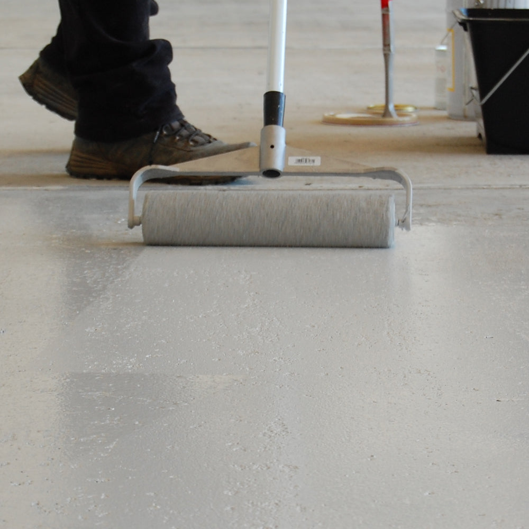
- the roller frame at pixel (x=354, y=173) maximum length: 0.4 metres.
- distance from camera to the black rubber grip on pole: 2.0 metres.
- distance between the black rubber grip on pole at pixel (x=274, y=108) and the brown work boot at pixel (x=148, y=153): 0.4 metres.
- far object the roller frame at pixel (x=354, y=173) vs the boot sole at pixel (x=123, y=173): The boot sole.
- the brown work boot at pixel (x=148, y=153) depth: 2.3 metres.
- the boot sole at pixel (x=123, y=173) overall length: 0.3 metres.
